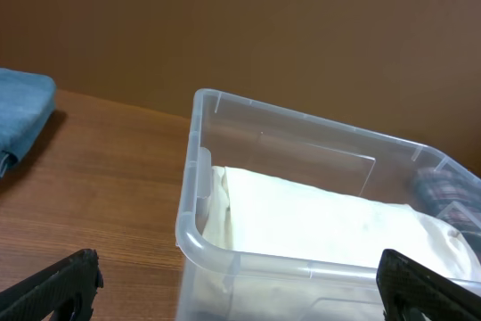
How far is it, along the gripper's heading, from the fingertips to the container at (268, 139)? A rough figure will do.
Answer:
31 cm
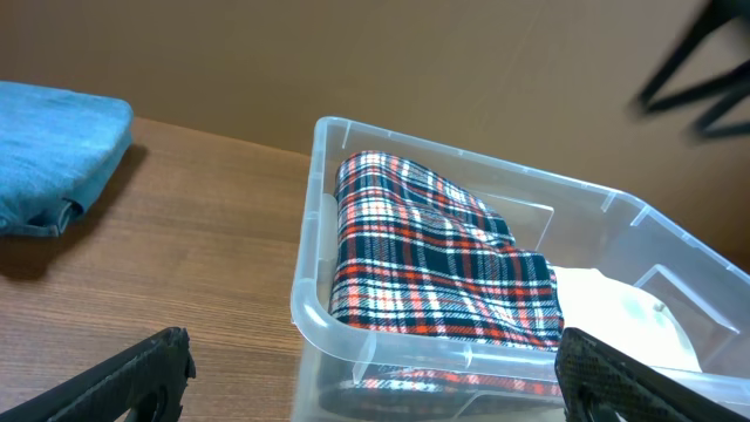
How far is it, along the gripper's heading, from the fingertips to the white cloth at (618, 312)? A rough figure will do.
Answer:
20 cm
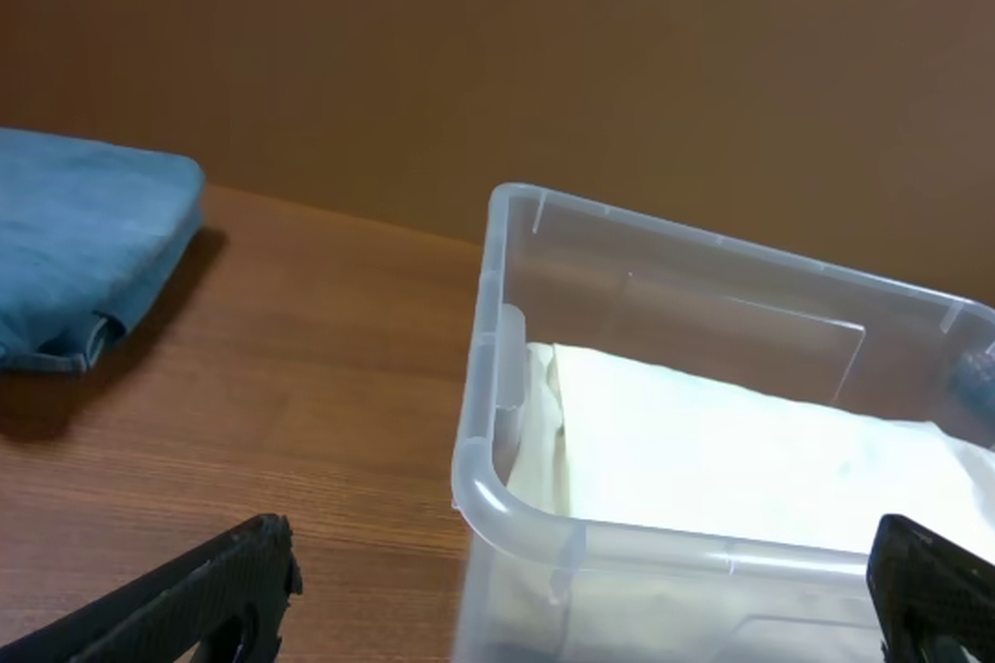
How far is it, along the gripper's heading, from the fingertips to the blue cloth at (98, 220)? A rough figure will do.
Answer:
29 cm
